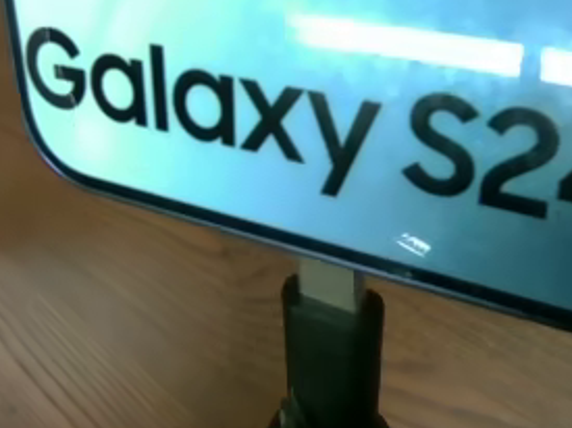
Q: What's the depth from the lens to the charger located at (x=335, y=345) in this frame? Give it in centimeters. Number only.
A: 8.5
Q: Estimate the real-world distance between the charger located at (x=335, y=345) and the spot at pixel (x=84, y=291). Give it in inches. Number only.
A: 21.6
